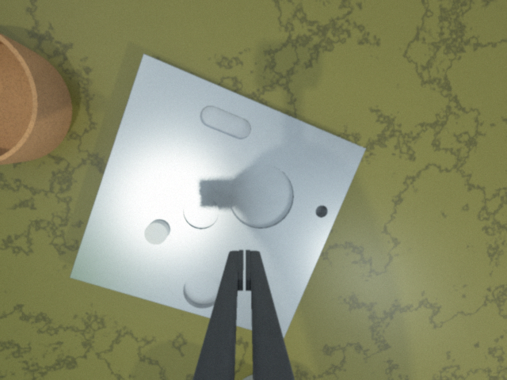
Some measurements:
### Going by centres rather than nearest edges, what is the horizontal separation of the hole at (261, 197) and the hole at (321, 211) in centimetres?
5.3 cm

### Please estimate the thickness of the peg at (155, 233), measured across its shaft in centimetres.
1.8 cm

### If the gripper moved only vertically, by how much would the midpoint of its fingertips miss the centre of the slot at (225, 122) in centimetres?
7.0 cm

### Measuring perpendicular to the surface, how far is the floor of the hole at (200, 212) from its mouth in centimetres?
0.4 cm

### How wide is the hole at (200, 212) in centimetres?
2.9 cm

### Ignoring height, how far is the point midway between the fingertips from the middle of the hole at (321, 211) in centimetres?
7.3 cm

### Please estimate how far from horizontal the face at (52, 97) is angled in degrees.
88°

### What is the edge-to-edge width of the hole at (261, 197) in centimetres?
5.4 cm

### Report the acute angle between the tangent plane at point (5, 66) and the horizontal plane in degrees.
0°

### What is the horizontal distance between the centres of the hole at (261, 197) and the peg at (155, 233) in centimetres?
8.8 cm

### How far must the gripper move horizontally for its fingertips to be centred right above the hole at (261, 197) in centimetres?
2.4 cm

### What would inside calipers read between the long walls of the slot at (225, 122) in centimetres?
1.6 cm

